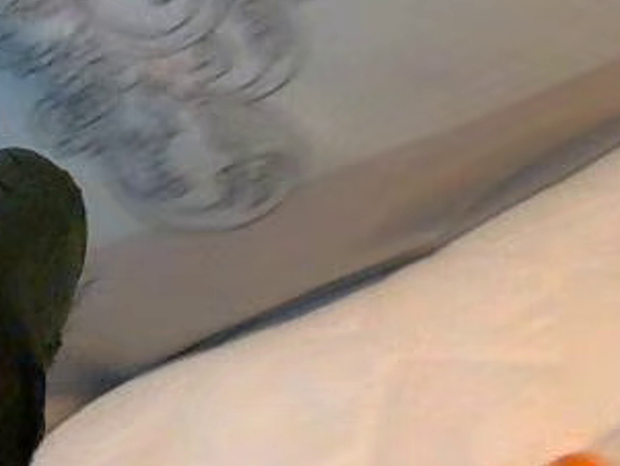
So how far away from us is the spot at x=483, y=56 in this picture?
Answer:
Approx. 51.6cm
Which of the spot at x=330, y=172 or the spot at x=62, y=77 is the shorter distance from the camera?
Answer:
The spot at x=62, y=77
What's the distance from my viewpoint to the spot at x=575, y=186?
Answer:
Approx. 58.6cm
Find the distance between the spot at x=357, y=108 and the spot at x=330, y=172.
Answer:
Approx. 4.0cm
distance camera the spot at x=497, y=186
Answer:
Approx. 55.6cm
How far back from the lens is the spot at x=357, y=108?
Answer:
Approx. 47.9cm
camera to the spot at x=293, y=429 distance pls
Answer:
Approx. 42.8cm
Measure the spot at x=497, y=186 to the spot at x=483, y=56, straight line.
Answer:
Approx. 9.0cm
